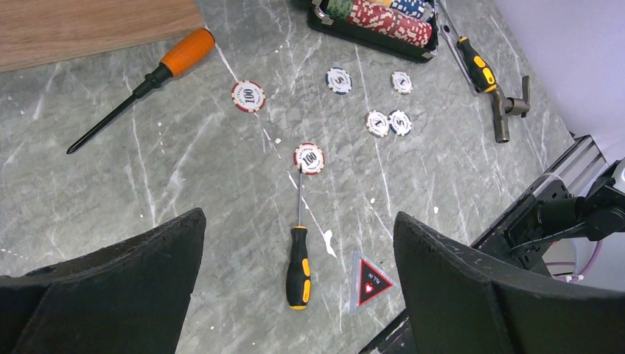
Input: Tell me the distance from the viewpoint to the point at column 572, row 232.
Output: I'd say 47.8 centimeters.
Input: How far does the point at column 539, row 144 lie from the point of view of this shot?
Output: The depth is 59.5 centimeters.
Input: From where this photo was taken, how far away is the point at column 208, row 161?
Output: 33.9 centimeters from the camera.
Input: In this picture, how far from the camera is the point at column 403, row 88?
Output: It's 47.9 centimeters away.
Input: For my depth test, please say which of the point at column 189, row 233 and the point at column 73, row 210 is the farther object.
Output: That's the point at column 73, row 210.
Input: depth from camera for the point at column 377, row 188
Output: The depth is 41.9 centimeters.
